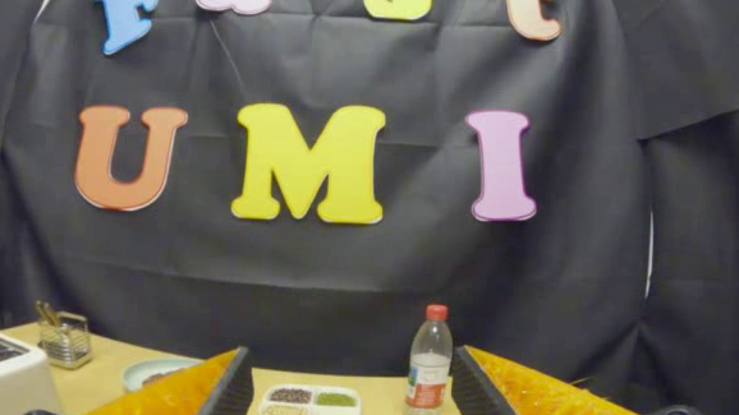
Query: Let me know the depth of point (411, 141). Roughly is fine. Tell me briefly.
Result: 0.99m.
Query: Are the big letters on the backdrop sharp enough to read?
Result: Yes, the letters in the middle row are clear enough to read easily.
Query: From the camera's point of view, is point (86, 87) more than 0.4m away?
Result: yes
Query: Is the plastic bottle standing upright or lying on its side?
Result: Standing upright
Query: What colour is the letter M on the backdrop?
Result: Yellow
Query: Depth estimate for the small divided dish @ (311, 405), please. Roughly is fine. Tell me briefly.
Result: It's about 0.59m away.
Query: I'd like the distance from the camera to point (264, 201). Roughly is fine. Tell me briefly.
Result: I'd estimate 0.95m.
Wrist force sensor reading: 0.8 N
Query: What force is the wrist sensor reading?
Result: The wrist force sensor is reading 0.8 N.
